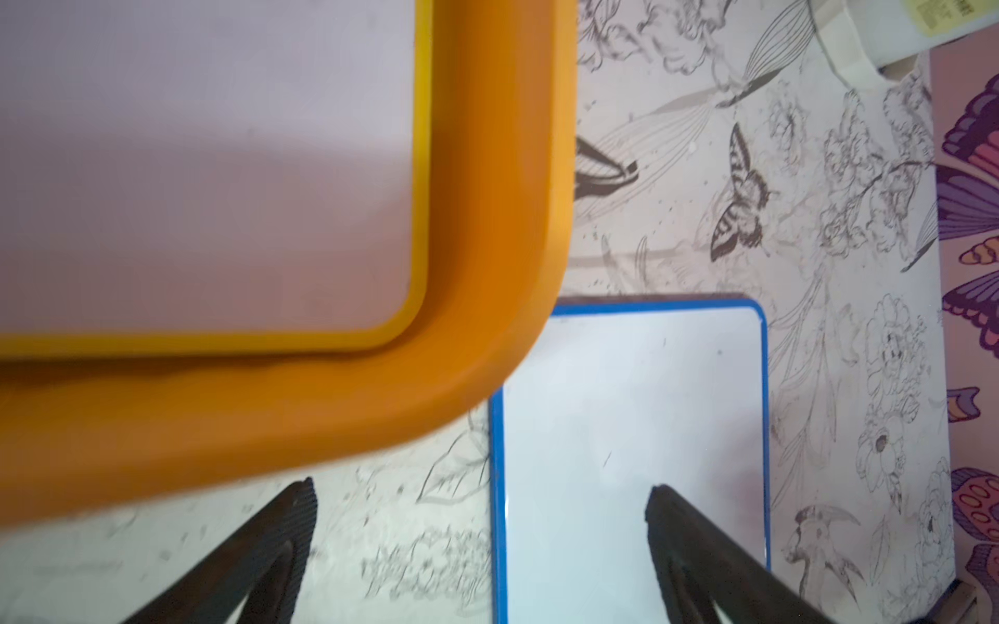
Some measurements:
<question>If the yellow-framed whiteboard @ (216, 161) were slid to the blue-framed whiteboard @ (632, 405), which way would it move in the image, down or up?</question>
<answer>down</answer>
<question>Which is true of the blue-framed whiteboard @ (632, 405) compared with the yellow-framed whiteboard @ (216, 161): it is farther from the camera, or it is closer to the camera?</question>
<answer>farther</answer>
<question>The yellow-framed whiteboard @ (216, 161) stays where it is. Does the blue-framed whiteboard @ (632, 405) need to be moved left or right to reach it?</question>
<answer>left</answer>
